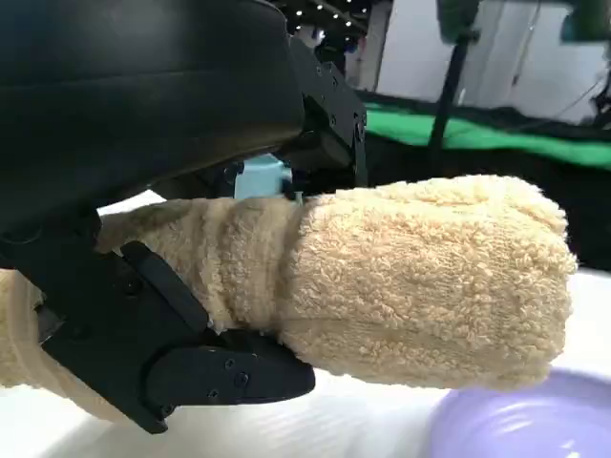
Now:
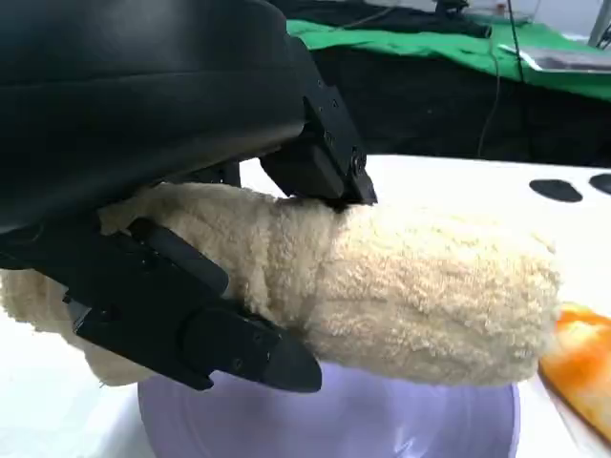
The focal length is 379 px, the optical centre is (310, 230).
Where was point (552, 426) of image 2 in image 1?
out of view
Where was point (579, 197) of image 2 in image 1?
out of view
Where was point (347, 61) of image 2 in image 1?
[519, 164]
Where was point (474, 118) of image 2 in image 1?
out of view
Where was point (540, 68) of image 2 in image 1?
out of view
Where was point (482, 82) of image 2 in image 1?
out of view
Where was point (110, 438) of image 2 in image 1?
out of view
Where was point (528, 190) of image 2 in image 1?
out of view
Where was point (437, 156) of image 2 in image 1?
out of view
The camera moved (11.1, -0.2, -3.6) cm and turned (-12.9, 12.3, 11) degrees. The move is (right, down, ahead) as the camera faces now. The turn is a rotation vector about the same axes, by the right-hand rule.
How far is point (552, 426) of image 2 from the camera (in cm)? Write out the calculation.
Match in image 1: out of view, so can't triangulate
Estimated depth ≈ 19.2 cm
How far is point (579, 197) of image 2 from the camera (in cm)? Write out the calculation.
Match in image 1: out of view, so can't triangulate
Estimated depth ≈ 40.8 cm
